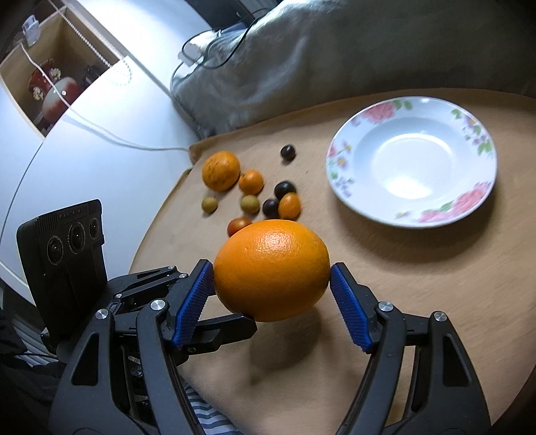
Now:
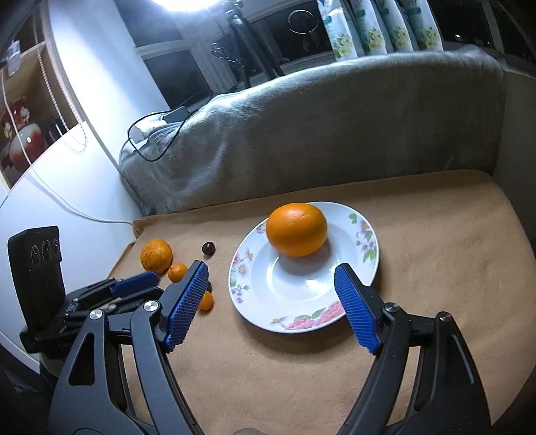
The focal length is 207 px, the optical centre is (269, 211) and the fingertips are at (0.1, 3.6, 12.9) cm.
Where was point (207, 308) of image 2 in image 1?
[295, 215]
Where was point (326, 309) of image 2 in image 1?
[455, 202]
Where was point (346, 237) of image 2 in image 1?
[452, 132]
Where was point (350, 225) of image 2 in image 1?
[454, 120]
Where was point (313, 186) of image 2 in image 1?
[404, 88]
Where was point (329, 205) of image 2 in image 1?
[427, 101]
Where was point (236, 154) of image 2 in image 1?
[319, 47]
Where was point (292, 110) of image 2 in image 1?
[378, 5]
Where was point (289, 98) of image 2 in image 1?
out of view
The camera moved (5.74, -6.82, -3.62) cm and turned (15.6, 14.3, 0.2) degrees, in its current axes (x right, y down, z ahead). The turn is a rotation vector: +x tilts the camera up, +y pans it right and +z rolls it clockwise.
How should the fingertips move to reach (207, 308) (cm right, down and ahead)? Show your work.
Same point in image 1: (295, 215)
Lens distortion: too large to triangulate
Depth by eye ≈ 25.0 cm
Right of the camera ≈ -8.4 cm
Down from the camera ≈ 13.2 cm
Offset = (right, down, depth) - fingertips = (-8.4, 13.2, 25.0) - (0.1, 3.6, 12.9) = (-8.5, 9.6, 12.1) cm
If I closed now, would that point be between the fingertips? no
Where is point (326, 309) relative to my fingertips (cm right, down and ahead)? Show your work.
Same point in image 1: (455, 202)
Lens distortion: too large to triangulate
Depth by eye ≈ 17.8 cm
Right of the camera ≈ 5.5 cm
Down from the camera ≈ 9.5 cm
Offset = (right, down, depth) - fingertips = (5.5, 9.5, 17.8) - (0.1, 3.6, 12.9) = (5.4, 5.9, 4.9) cm
If I closed now, would that point be between the fingertips? no
